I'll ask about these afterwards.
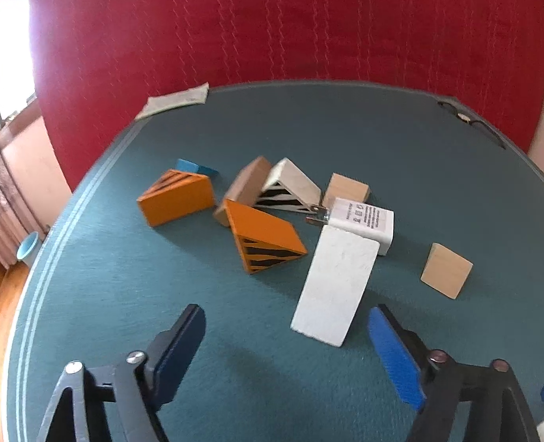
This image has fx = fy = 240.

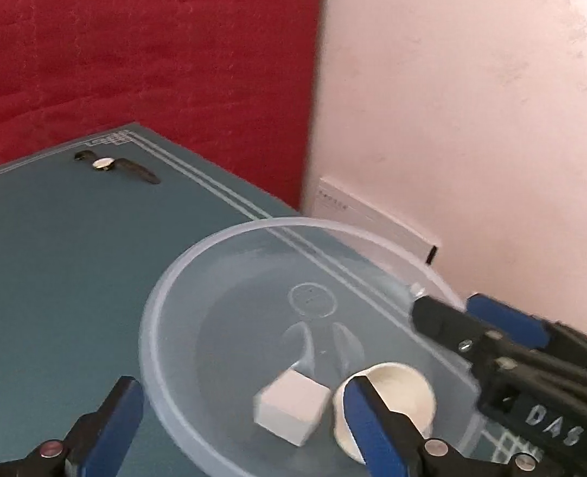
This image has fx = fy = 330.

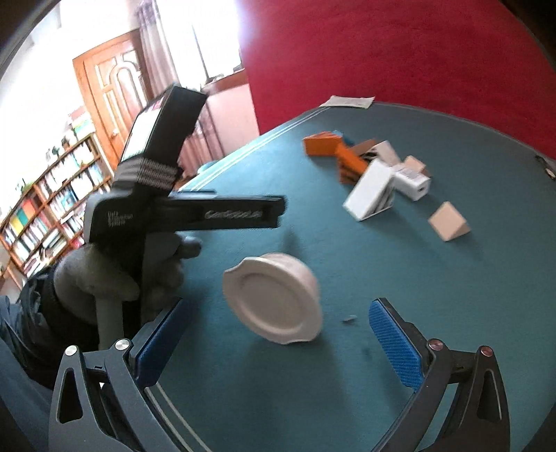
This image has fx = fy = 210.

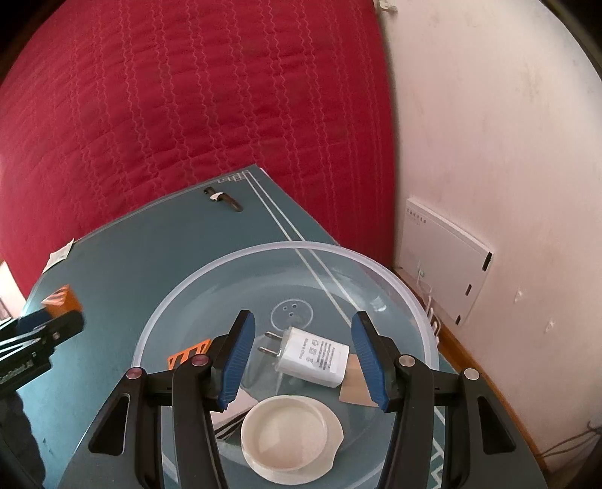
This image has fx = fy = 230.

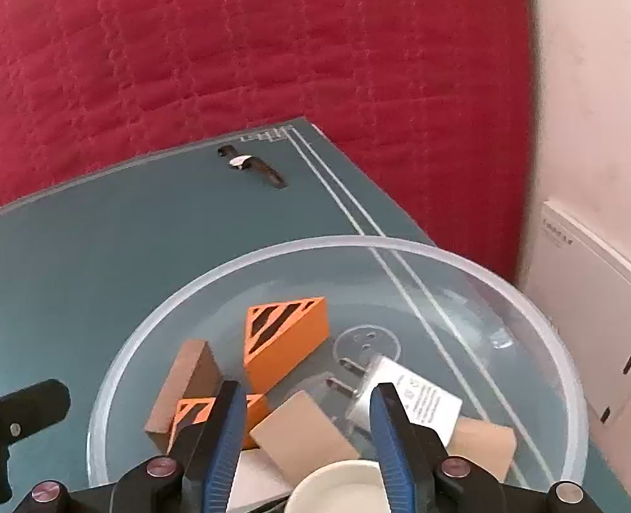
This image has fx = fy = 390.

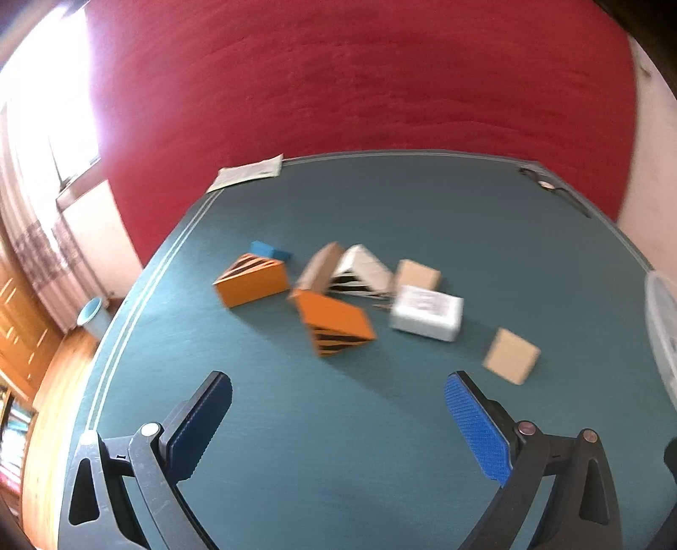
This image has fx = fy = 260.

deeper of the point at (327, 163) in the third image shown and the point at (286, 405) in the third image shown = The point at (327, 163) in the third image shown.
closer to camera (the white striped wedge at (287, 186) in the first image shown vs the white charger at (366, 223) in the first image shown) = The white charger.
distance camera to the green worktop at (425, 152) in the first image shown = 24.3 cm.
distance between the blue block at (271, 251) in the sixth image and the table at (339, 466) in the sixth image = 18.3 cm.
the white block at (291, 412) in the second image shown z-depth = 14.3 cm.
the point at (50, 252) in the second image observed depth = 25.1 cm.
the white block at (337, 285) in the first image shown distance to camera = 11.3 cm.
